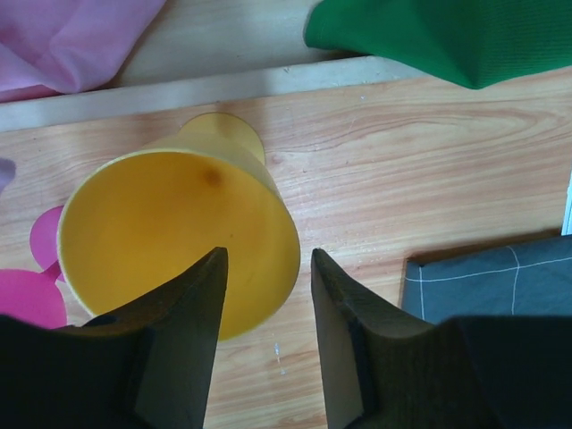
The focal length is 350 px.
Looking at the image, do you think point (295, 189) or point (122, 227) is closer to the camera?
point (122, 227)

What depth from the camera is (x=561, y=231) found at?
331 mm

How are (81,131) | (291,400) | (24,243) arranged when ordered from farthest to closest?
1. (291,400)
2. (24,243)
3. (81,131)

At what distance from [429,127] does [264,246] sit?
19.1 centimetres

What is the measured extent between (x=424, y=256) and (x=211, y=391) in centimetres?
25.8

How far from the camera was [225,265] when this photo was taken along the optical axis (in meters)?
0.141

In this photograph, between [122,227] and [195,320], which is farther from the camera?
[122,227]

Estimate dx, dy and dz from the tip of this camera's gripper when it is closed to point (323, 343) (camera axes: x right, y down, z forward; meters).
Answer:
(0.019, 0.020, -0.046)

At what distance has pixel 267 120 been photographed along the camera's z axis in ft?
0.887

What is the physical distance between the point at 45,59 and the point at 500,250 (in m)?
0.388

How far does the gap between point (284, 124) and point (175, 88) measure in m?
0.093

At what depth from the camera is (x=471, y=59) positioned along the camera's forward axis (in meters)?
0.176

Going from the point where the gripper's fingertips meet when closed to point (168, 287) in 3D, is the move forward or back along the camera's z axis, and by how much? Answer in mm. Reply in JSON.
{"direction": "back", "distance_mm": 50}

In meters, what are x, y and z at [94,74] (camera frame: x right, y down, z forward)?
(-0.125, -0.091, 0.228)

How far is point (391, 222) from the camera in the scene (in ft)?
1.024

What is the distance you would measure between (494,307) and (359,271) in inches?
5.21

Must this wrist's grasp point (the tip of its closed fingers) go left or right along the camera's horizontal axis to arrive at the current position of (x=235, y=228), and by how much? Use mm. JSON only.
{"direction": "left", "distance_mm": 21}

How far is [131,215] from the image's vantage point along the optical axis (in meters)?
0.163

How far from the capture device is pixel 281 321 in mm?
338

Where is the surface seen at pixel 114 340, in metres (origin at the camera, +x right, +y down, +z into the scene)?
(-0.025, 0.019, 0.050)

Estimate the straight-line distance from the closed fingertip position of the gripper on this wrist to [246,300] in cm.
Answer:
2.2

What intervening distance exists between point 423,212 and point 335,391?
25.8cm

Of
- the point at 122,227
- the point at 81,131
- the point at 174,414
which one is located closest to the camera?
the point at 174,414

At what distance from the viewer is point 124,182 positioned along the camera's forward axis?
14.9 centimetres

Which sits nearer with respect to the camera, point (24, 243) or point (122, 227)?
point (122, 227)

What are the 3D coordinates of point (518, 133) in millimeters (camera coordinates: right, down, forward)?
(201, -67, 293)

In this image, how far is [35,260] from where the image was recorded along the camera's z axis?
29.3 cm
